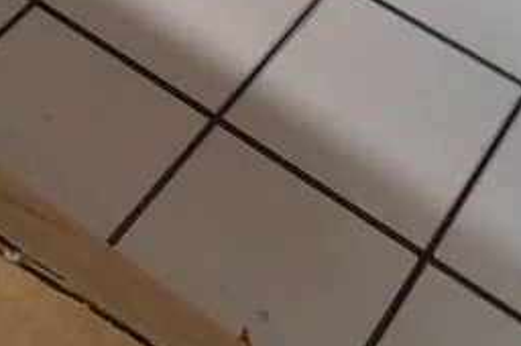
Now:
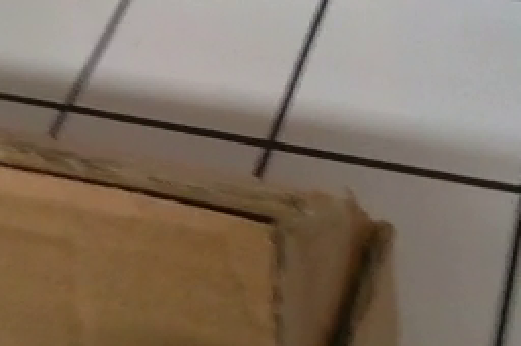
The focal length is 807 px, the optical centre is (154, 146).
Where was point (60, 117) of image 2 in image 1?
[26, 7]
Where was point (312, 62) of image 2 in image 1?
[286, 52]
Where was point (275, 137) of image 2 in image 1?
[225, 112]
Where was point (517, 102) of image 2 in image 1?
[453, 170]
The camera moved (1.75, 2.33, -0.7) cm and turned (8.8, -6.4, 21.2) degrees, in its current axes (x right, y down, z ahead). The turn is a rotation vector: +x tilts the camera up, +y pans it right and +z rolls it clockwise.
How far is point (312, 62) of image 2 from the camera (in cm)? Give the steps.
Same point in image 1: (286, 52)
Lens distortion: small
Without the rotation = (286, 52) rotated by (-8.8, 6.4, -21.2) degrees = (356, 114)
Parallax in y = 114 - 62 = 52 px
Pixels from centre = 114 - 146 = -32 px
Depth = (focal length * move down - pixels from centre * move ahead) / parallax = (807 * 2.33 - (-32) * (-0.7)) / 52 = (1880.31 - 22.4) / 52 = 1857.91 / 52 = 35.7 cm
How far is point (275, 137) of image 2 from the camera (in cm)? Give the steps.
Same point in image 1: (225, 112)
Lens distortion: small
Without the rotation = (225, 112) rotated by (-8.8, 6.4, -21.2) degrees = (321, 193)
Parallax in y = 193 - 137 = 56 px
Pixels from centre = 193 - 146 = 47 px
Depth = (focal length * move down - pixels from centre * move ahead) / parallax = (807 * 2.33 - 47 * (-0.7)) / 56 = (1880.31 - (-32.9)) / 56 = 1913.21 / 56 = 34.2 cm
